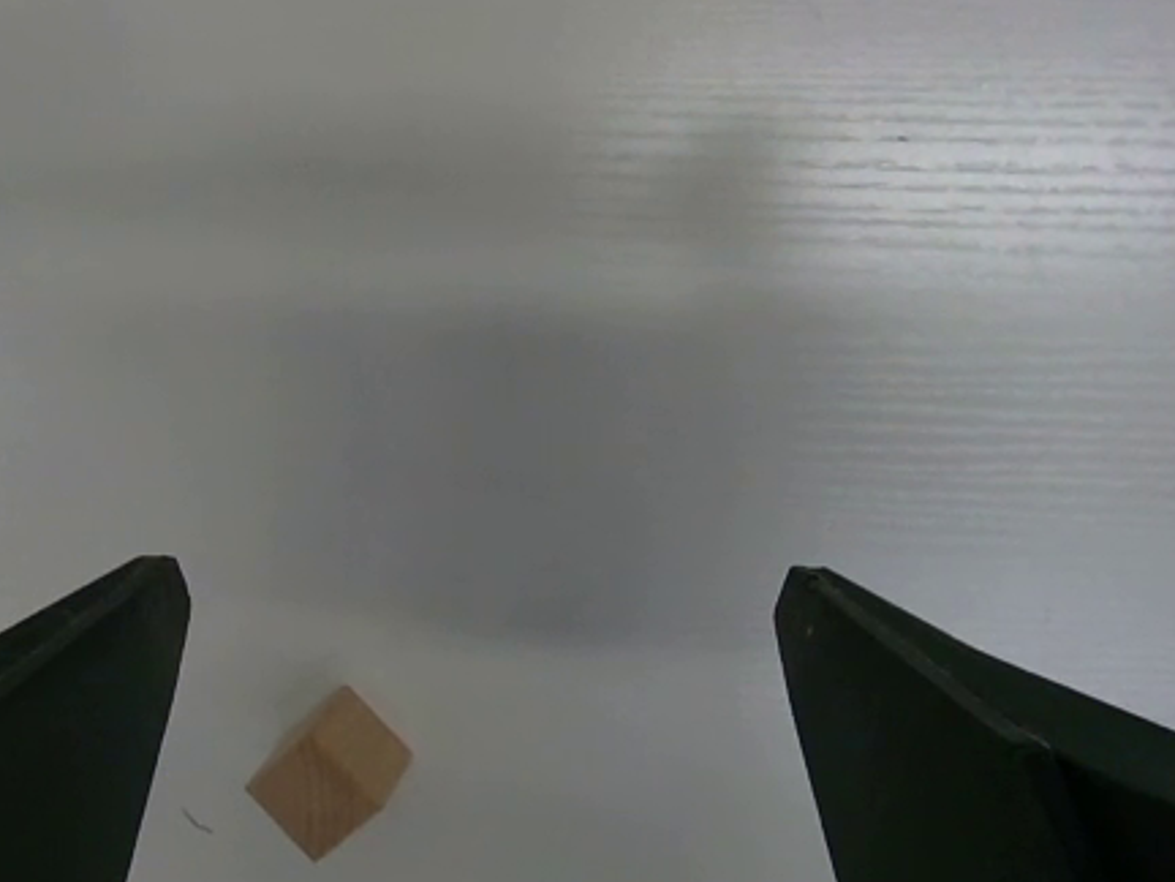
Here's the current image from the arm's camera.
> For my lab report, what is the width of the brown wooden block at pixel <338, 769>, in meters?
about 0.039 m
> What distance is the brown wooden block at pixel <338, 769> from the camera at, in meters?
about 0.291 m
